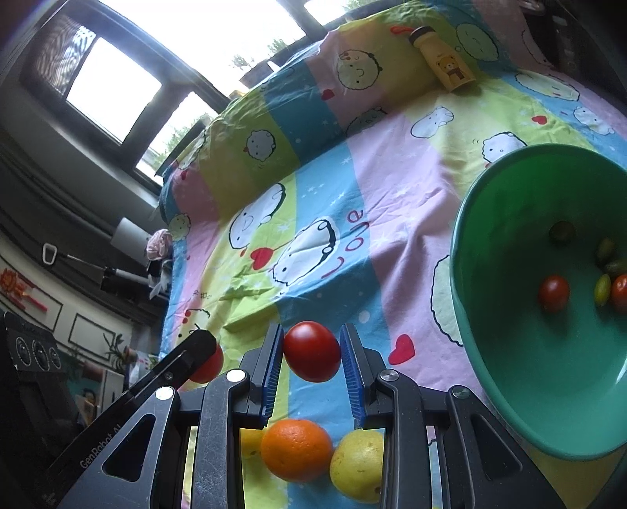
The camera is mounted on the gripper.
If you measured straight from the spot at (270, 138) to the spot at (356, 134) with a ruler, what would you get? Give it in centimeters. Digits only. 19.3
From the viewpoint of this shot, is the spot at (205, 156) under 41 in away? Yes
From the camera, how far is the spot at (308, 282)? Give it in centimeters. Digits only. 25.3
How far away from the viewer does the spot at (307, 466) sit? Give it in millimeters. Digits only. 137
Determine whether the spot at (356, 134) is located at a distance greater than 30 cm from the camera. Yes
